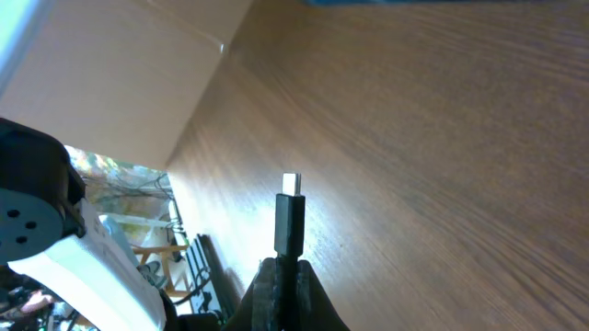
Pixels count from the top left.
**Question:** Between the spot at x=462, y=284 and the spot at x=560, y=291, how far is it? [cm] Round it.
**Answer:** About 7 cm apart.

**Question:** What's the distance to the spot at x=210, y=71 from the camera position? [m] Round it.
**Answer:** 0.79 m or so.

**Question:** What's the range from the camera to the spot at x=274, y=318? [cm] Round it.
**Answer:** 7 cm or so.

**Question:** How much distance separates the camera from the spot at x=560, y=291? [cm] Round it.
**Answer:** Depth: 23 cm.

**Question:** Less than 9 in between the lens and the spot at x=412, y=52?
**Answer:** no

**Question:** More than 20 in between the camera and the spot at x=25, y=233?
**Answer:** no

